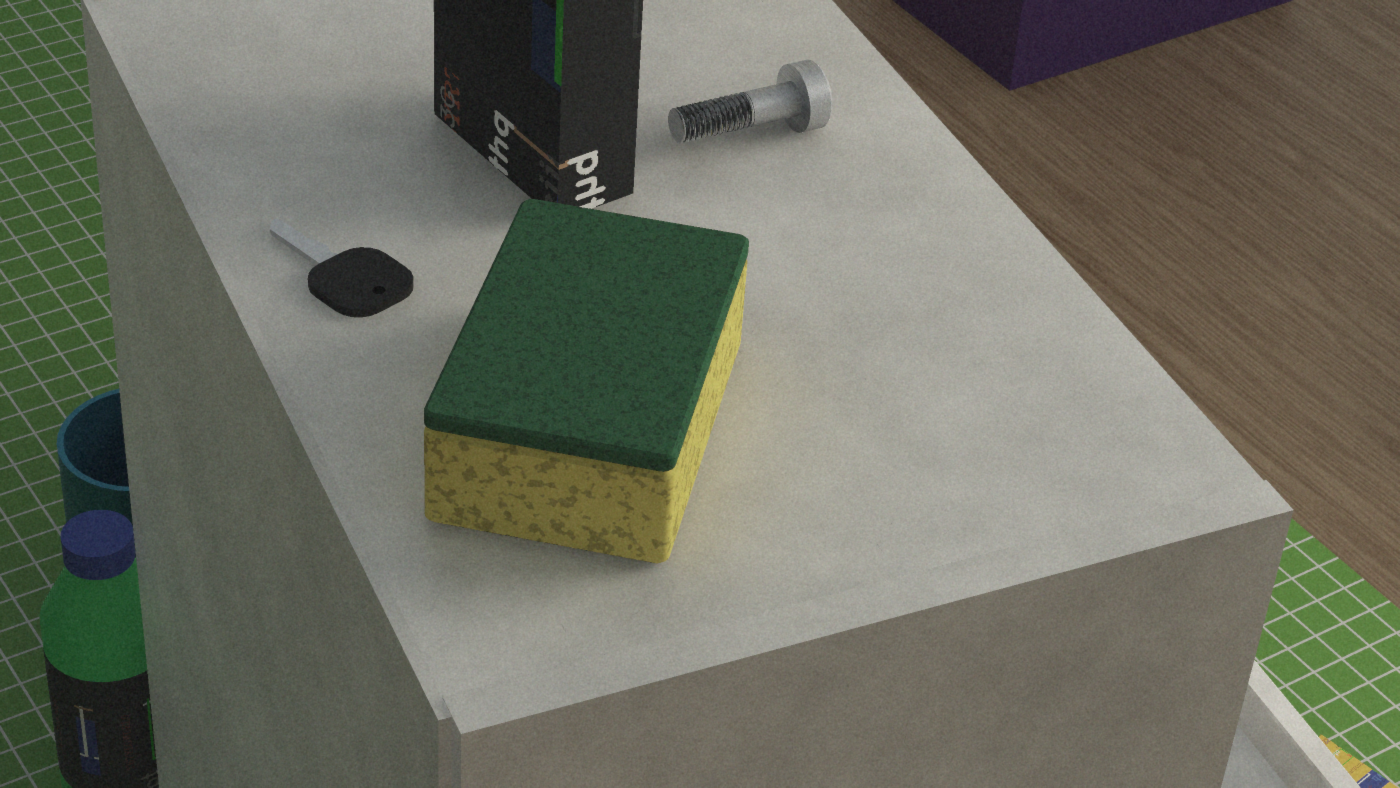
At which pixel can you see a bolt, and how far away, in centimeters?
(760, 106), 85.9 centimeters

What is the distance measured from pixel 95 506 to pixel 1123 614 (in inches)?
24.41

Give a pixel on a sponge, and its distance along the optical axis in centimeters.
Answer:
(586, 381), 70.4 centimeters

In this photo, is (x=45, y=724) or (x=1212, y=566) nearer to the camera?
(x=1212, y=566)

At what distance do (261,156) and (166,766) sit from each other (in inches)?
14.83

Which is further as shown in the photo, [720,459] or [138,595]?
[138,595]

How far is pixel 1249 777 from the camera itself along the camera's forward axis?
1104mm

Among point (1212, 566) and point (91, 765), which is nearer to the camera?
point (1212, 566)

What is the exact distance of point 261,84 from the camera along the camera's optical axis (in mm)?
880

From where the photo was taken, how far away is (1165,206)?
2.919 metres

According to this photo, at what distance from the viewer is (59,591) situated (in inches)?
44.49

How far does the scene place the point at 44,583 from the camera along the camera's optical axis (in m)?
1.309

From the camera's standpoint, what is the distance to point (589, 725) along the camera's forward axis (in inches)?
26.46

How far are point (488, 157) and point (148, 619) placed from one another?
329 millimetres

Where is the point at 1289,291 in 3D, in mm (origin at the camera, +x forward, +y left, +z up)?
(2807, -621, 108)

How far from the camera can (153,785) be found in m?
1.185

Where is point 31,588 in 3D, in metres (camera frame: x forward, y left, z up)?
(1.306, 0.328, -0.095)

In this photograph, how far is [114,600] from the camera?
112.4 centimetres

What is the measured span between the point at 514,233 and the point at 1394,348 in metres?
2.127
